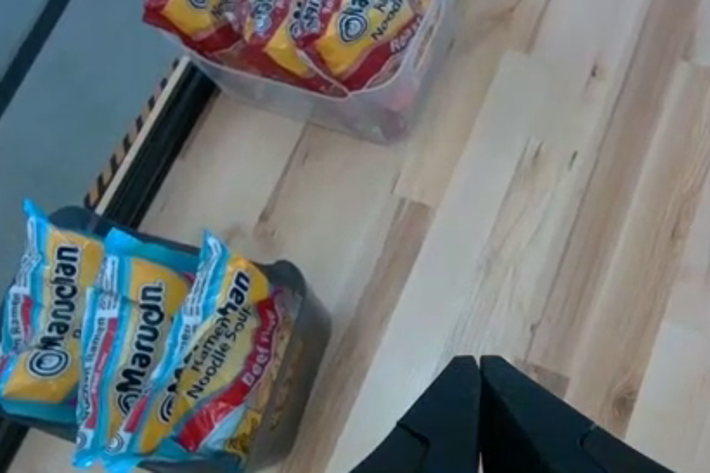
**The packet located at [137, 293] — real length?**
130 mm

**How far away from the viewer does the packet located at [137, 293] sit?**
328 mm

